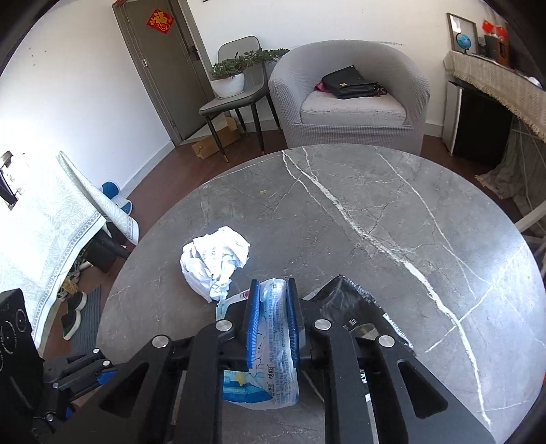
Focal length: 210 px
1. Is a tissue packet visible? (yes/no)
yes
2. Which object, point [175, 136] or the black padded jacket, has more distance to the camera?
not in frame
3. Is point [228, 163] farther from the camera than the grey armchair? (yes/no)
yes
4. Roughly how far is point [203, 84] from point [316, 95] in the actual scene, in centimetres?
197.5 cm
5. Give me the depth of the black wrapper. Give it in centimetres.
11.1 cm
